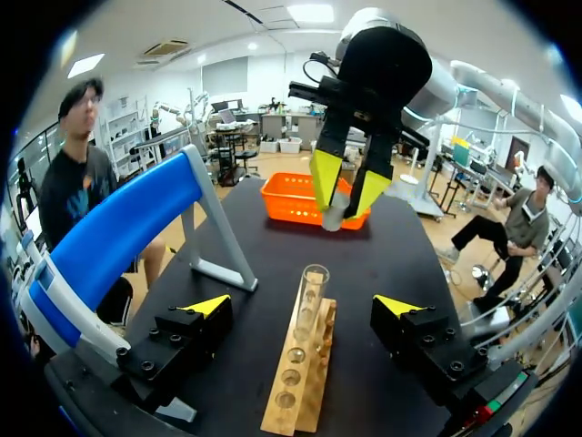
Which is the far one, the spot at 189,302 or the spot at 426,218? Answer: spot at 426,218
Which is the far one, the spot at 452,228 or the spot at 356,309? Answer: spot at 452,228
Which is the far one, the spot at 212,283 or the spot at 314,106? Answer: spot at 314,106
